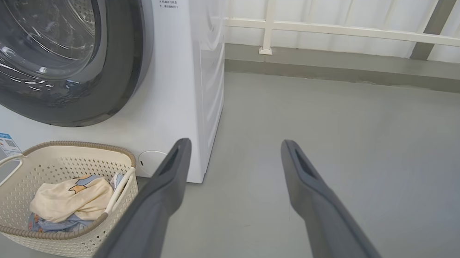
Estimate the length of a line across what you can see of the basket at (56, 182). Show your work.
Physical size ≈ 23.6 cm
Opposite edges: (45, 252), (63, 141)
Size in the image = √((63 − 45)² + (252 − 141)²) = 112 px
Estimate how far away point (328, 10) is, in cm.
111.7
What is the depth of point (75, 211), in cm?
45.2
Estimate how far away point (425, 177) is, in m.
0.638
